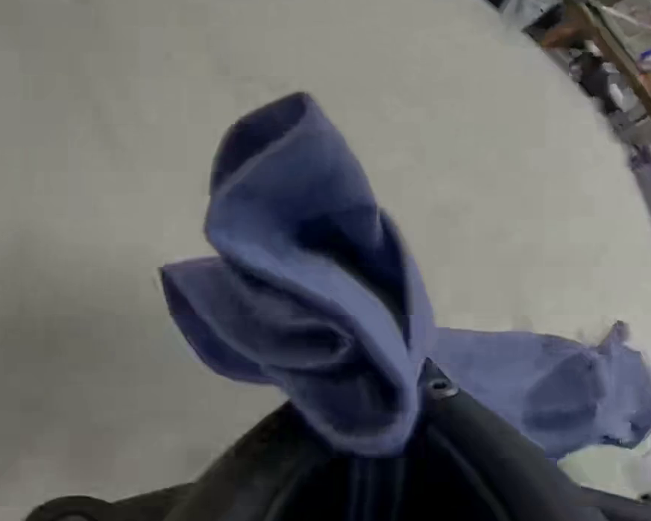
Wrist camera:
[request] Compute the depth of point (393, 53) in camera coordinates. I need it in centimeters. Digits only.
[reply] 46.3
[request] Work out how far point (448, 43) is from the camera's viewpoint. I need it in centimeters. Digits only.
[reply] 58.7
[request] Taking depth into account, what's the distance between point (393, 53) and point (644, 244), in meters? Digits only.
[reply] 0.799
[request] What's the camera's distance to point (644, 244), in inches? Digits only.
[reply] 32.3
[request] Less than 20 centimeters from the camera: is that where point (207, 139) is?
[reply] No
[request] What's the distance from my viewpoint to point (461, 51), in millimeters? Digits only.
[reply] 601
